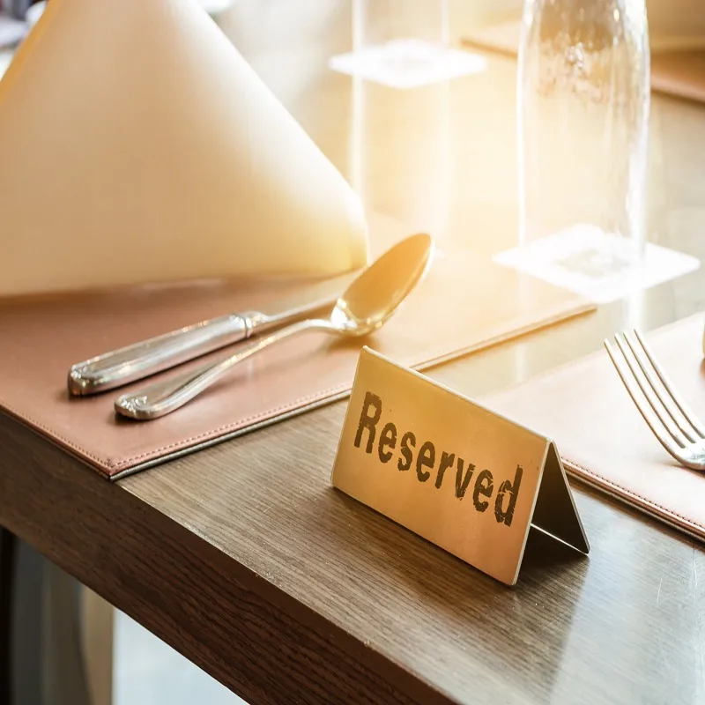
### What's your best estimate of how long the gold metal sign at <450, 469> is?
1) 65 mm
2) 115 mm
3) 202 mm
2

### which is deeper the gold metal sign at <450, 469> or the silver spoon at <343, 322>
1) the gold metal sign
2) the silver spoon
2

